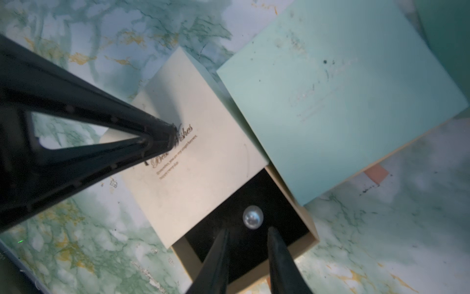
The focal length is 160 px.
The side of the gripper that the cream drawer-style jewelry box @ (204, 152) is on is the left.
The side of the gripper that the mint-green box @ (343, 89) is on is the right.
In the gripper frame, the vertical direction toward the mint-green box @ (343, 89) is up.
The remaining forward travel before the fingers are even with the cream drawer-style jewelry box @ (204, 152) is 3 centimetres.
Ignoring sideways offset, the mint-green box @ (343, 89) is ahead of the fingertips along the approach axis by 3 centimetres.
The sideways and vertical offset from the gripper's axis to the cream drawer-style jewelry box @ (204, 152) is 3 centimetres left and 4 centimetres up.
